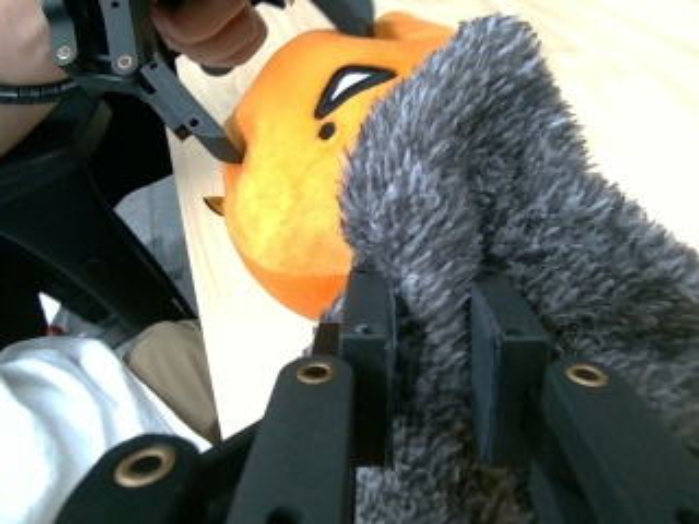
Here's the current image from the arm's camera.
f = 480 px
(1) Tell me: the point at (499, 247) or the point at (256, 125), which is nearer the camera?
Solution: point at (499, 247)
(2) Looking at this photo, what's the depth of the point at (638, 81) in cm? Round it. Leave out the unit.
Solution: 23
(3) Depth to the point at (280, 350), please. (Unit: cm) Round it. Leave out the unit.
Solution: 23
